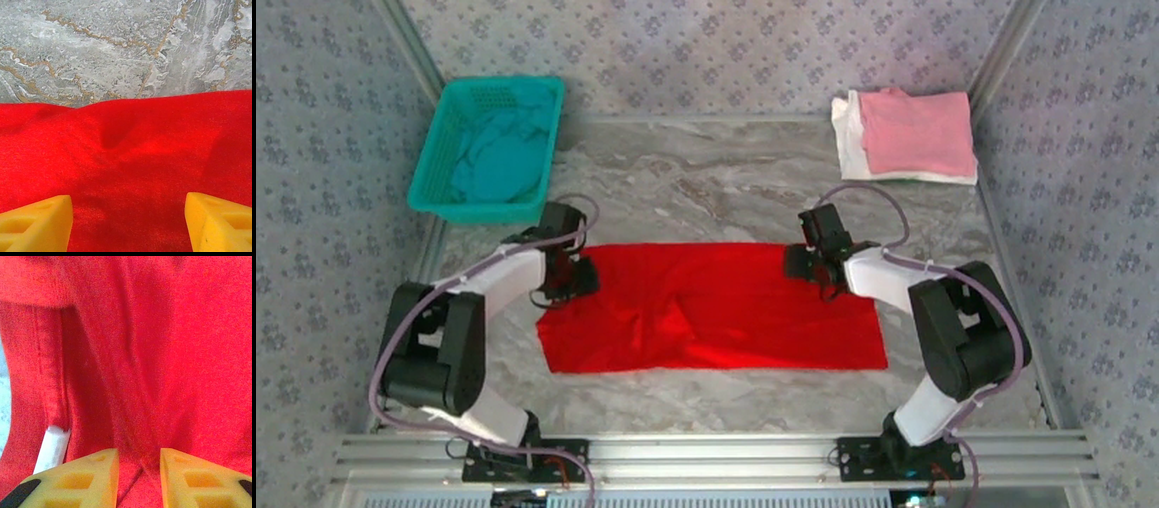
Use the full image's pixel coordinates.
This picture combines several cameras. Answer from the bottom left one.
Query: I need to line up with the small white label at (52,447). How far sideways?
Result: left 1.5in
